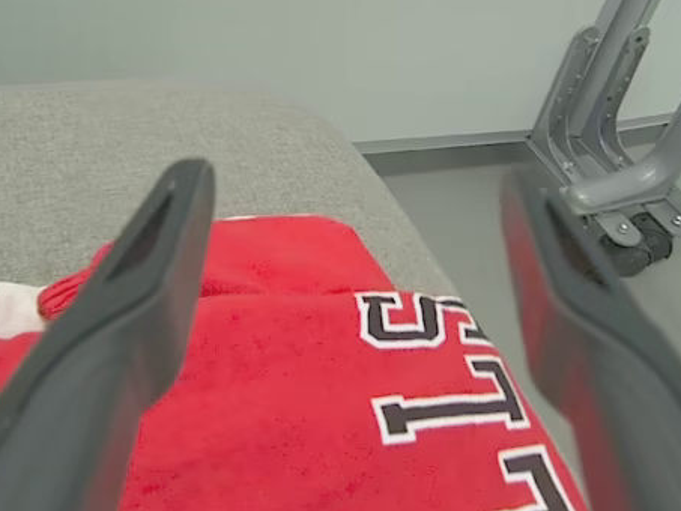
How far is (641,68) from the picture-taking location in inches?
36.51

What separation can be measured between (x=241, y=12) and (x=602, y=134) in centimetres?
50.7

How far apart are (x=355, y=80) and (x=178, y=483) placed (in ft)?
2.153

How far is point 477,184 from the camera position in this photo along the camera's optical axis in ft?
3.110

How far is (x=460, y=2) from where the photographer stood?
0.773 metres

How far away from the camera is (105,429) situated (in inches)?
2.94

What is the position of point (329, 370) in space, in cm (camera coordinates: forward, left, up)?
(23.2, 0.3, -3.4)

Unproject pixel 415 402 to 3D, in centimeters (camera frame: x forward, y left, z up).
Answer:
(23.5, -2.3, -4.4)

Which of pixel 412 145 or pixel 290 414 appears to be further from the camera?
pixel 412 145

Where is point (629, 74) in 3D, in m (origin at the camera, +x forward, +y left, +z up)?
(0.889, -0.359, 0.225)

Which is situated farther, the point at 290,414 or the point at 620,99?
the point at 620,99

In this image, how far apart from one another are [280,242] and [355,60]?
21.40 inches

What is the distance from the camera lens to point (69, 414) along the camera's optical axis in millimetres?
73

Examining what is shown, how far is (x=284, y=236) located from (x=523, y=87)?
70.9 centimetres

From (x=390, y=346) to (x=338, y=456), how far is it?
4.4 centimetres

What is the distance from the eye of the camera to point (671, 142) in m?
0.926

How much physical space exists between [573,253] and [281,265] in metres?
0.183

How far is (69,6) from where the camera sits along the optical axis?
2.046 ft

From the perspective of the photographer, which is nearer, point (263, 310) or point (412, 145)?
point (263, 310)

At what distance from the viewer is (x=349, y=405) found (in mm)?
226

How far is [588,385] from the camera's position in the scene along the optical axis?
79 millimetres
